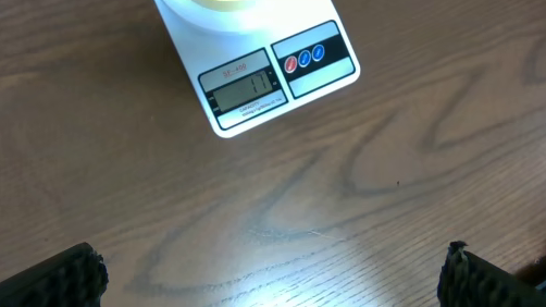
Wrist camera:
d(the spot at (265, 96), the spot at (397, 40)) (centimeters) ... 15.3
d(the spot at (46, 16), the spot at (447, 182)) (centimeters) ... 41.9
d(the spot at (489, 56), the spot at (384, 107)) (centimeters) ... 13.3
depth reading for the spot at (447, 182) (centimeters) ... 35.2
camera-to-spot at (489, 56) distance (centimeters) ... 36.8
